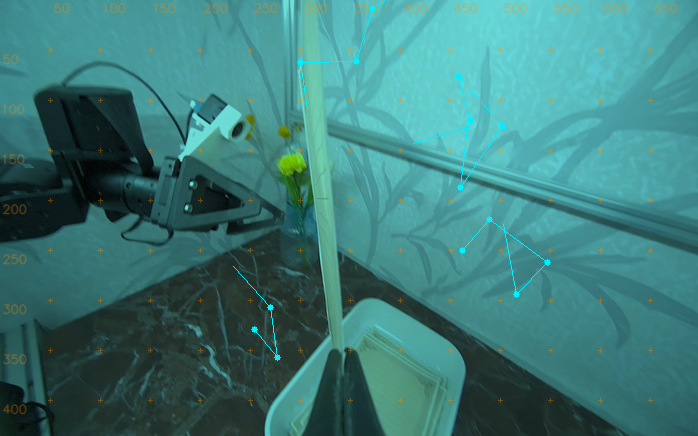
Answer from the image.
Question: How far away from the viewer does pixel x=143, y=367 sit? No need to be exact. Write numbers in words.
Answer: fifty centimetres

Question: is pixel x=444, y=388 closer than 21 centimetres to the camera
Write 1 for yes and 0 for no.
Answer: 0

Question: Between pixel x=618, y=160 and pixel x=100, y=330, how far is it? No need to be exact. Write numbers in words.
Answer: one hundred seven centimetres

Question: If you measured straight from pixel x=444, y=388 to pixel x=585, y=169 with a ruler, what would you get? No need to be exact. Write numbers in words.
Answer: forty-seven centimetres

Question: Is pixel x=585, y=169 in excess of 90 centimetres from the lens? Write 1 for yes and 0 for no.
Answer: 0

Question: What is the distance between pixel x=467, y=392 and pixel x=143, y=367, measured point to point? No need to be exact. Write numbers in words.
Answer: sixty-seven centimetres

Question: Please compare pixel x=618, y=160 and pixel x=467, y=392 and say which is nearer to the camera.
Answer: pixel x=618, y=160

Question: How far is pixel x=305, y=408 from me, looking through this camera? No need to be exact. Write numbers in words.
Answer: forty-six centimetres

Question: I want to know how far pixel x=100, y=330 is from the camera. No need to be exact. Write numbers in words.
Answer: fifty-five centimetres

